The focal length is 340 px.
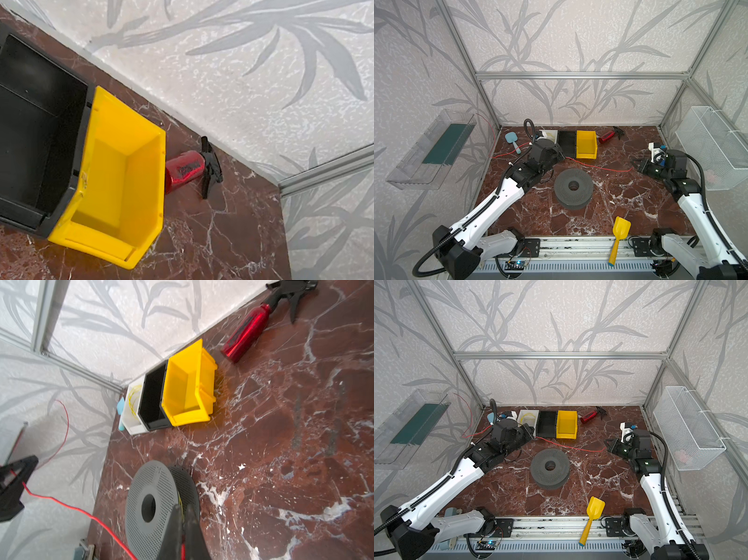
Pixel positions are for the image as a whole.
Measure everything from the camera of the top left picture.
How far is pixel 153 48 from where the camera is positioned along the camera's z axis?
1.952 ft

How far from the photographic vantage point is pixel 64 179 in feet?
1.139

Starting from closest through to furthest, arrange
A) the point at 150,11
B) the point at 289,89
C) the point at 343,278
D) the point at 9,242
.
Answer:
the point at 9,242, the point at 150,11, the point at 289,89, the point at 343,278

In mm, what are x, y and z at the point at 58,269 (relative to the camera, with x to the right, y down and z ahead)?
(-150, 142, 366)

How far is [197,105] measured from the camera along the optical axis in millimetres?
707

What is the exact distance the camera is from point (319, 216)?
86.2cm

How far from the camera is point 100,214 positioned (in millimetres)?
440

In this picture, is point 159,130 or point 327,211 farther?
point 327,211

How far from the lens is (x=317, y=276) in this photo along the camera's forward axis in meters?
0.801

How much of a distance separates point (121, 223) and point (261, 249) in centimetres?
36.3

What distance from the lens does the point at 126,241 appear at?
0.431m

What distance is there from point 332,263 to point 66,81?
2.270 feet

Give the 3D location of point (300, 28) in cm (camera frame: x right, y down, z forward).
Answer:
(17.0, -15.7, 59.0)

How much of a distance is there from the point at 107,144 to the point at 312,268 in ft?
1.925

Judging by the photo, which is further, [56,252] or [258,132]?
[258,132]

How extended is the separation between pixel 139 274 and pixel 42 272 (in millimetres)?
142

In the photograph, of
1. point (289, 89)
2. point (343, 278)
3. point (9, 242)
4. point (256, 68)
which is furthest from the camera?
point (343, 278)

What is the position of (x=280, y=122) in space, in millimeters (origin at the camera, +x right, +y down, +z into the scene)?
(190, -28, 764)

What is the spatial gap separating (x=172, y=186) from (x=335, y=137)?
45.5 cm

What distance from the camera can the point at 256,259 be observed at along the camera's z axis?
68.2cm

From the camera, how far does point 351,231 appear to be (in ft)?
2.629

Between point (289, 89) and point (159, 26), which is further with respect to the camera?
point (289, 89)

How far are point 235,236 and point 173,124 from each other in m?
0.232
